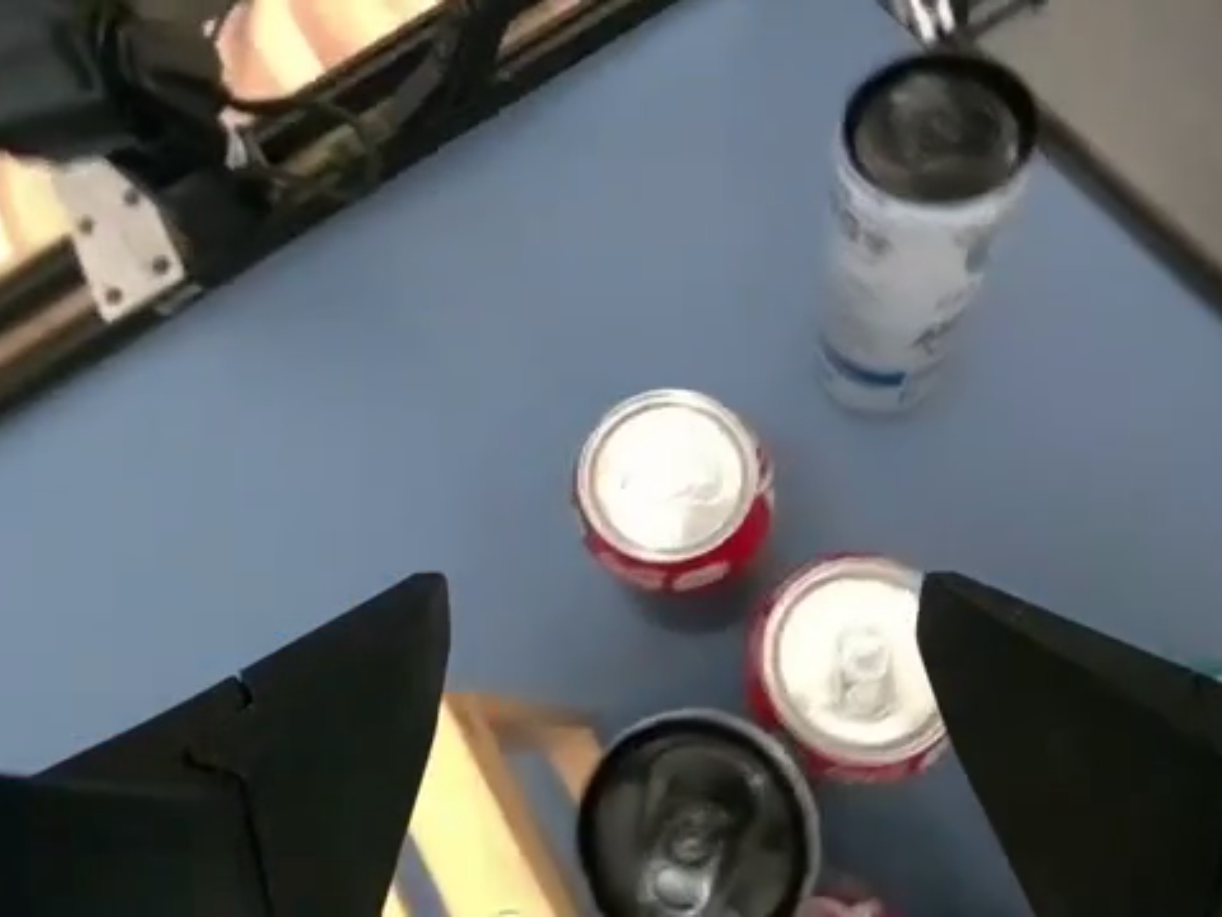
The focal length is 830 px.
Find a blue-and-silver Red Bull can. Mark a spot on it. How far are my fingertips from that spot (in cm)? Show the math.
Where the fingertips would meet: pixel (685, 611), depth ≈ 11.0 cm
Blue-and-silver Red Bull can: pixel (938, 128), depth ≈ 23.6 cm
Ahead = object depth - fingertip depth = 23.6 - 11.0 = 12.6 cm
Right of the fingertips ≈ 8.4 cm
Down from the fingertips ≈ -11.6 cm
Straight-line distance = √(ahead² + right² + down²) = √(12.6² + 8.4² + (-11.6)²) = 19.1 cm
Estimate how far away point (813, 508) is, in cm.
35.8
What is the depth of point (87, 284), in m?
0.45
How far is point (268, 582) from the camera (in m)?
0.39
